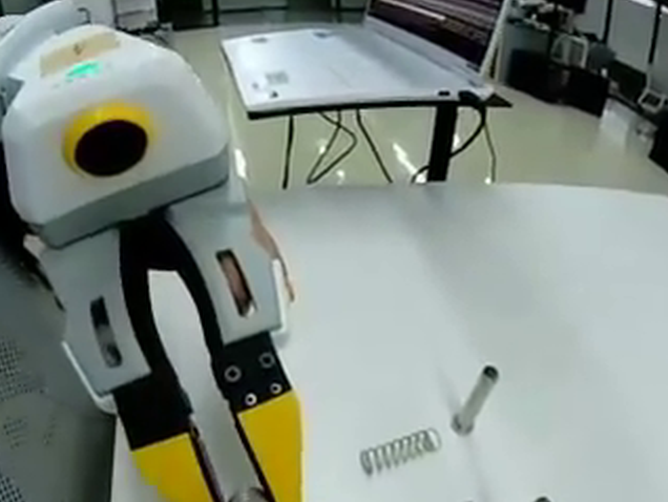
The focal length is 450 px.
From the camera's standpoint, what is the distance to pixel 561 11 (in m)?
3.96

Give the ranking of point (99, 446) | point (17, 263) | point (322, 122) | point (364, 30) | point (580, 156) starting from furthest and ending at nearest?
point (580, 156) > point (322, 122) > point (364, 30) > point (99, 446) > point (17, 263)

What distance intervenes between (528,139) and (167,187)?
11.316 feet

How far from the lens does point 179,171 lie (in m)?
0.14

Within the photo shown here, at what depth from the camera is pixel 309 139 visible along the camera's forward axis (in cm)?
252.2

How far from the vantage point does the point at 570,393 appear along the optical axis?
0.31 m

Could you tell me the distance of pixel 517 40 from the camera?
4.24 m

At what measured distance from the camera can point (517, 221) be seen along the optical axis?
52.1 cm

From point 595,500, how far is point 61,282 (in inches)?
13.55

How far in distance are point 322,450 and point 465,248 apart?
27.8 cm

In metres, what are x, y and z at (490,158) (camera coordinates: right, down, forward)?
(0.999, -0.601, 2.664)

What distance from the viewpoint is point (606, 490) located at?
24.4cm

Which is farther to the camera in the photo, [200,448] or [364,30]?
[364,30]

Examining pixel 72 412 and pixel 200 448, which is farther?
pixel 72 412

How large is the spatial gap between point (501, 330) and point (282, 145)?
7.335 feet

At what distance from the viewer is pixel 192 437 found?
0.13m

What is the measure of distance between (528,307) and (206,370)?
29.5 cm

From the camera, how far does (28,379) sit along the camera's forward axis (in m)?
0.22

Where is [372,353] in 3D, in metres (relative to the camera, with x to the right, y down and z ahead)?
(0.031, 0.077, 0.332)

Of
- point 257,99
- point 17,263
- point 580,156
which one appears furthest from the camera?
point 580,156

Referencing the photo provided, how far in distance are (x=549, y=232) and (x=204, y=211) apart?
0.47m

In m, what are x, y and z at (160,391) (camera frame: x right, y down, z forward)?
(-0.056, 0.045, 0.131)

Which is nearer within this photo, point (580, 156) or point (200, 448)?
point (200, 448)
